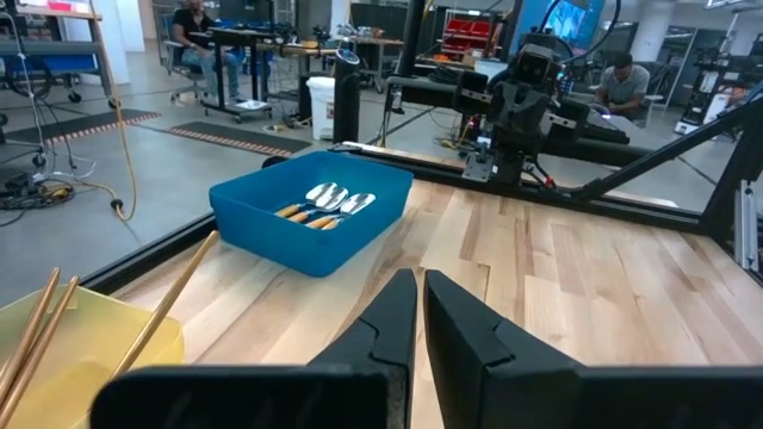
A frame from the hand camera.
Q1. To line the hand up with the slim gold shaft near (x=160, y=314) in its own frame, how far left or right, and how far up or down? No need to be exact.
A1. Left 16 cm, then down 10 cm

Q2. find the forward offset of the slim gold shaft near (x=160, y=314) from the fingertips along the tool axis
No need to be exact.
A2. About 13 cm

